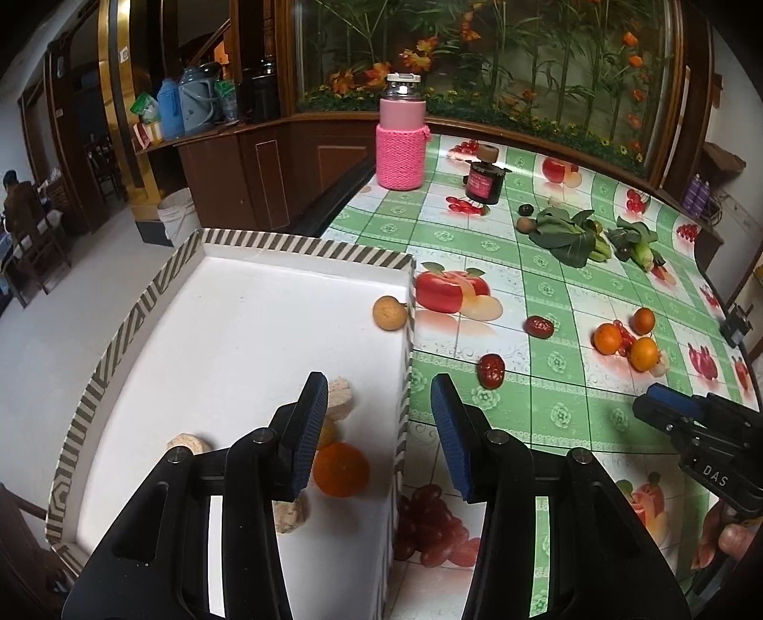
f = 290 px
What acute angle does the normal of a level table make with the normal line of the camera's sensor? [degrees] 43
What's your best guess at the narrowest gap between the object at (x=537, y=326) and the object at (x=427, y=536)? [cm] 18.0
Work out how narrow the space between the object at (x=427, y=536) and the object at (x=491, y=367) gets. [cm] 10.6
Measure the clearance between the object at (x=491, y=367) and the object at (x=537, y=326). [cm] 5.5
